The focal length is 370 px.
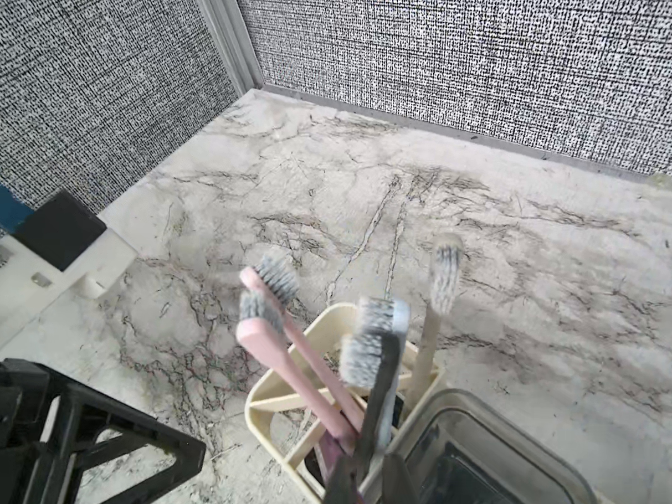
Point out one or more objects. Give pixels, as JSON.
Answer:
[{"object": "beige brush", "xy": [427, 335]}, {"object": "toothbrush holder", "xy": [266, 399]}, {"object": "dark toothbrush", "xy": [379, 399]}, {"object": "pink brushes", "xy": [282, 363]}]

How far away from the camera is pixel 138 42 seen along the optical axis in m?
0.531

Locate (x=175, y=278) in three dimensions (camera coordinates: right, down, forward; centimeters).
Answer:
(-17.2, 2.8, 42.4)

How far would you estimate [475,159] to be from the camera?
44.2 cm

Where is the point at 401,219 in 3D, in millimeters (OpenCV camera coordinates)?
(74, -33, 407)

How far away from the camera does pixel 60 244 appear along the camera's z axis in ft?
0.602

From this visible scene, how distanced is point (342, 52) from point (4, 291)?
476 millimetres

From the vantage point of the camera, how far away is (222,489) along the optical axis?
276 millimetres

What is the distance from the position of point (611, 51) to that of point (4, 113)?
638mm

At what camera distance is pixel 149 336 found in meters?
0.382

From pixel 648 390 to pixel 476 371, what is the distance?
120 mm

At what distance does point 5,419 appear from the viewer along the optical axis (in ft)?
0.495

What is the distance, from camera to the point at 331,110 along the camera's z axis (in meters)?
0.583

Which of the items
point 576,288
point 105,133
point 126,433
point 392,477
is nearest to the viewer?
point 392,477

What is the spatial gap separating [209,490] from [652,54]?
0.494 meters

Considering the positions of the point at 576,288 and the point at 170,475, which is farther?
the point at 576,288

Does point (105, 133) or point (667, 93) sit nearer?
point (667, 93)

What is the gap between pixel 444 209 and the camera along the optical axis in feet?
1.318
